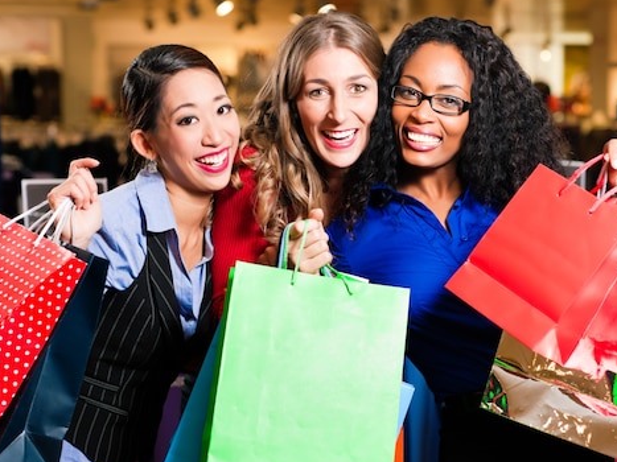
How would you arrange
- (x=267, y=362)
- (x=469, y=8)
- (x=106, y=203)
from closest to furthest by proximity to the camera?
1. (x=267, y=362)
2. (x=106, y=203)
3. (x=469, y=8)

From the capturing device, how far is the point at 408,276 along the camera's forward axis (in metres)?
1.95

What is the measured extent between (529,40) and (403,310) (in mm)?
16502

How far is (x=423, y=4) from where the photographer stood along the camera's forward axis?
1329 cm

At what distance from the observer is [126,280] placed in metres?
1.91

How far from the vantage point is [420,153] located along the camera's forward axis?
2014 millimetres

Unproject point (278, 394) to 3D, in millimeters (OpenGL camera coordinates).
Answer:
(-48, -257, -1590)

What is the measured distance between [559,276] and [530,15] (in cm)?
1341

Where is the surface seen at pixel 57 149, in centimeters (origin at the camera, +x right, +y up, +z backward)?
(-242, 78, -976)

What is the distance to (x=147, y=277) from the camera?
1.92 meters

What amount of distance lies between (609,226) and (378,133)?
617 mm

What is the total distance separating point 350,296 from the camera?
1.61m

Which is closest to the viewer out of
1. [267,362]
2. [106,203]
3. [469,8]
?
[267,362]

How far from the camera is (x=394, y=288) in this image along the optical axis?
1618 mm

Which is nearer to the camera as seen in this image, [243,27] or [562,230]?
[562,230]

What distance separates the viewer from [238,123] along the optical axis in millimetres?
2026

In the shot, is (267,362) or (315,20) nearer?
(267,362)

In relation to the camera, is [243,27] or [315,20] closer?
[315,20]

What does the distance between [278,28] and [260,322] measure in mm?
14286

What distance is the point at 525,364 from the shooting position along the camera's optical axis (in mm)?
1708

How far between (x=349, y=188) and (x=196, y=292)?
40cm

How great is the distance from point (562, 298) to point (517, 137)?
58 centimetres

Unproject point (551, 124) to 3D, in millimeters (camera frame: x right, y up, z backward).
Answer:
(532, 233, -2205)
